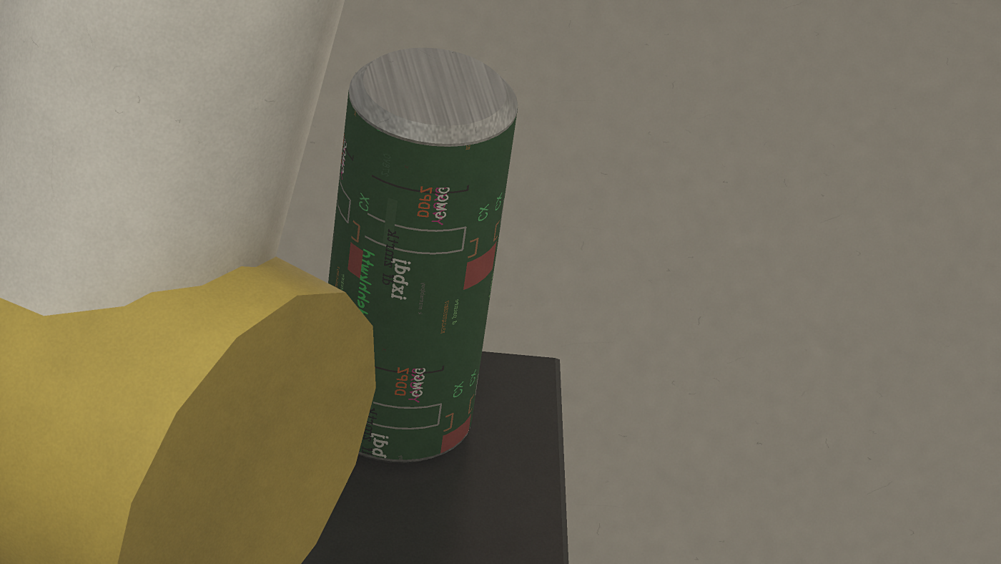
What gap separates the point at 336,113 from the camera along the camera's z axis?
257.1cm

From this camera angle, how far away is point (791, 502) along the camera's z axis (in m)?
2.21

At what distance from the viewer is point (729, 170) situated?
257.3 cm

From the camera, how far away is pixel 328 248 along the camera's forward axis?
2403 mm

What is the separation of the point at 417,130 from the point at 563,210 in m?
1.61

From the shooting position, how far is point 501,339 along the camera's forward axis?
2330 mm

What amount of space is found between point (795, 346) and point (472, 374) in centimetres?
144.1

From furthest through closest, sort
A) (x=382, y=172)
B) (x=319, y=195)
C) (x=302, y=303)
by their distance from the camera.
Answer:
(x=319, y=195) → (x=382, y=172) → (x=302, y=303)

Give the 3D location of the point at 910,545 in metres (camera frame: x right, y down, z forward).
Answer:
(0.309, 0.199, 2.182)

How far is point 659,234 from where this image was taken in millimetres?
2478

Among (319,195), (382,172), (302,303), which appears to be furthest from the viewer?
(319,195)

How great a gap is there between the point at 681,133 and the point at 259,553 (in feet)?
6.32

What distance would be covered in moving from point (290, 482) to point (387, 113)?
0.21m

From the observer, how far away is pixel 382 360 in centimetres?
93.2

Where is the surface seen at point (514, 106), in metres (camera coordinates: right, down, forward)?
(0.004, -0.055, 0.903)

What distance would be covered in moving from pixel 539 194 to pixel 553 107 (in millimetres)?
143

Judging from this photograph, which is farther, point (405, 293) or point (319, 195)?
point (319, 195)

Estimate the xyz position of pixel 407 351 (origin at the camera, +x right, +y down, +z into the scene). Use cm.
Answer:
(-3.0, 2.2, 92.8)

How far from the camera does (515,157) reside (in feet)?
8.36

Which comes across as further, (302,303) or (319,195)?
(319,195)

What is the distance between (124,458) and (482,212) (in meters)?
0.28

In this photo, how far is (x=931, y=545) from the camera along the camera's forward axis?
2.19 m

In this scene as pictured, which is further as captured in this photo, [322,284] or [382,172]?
[382,172]
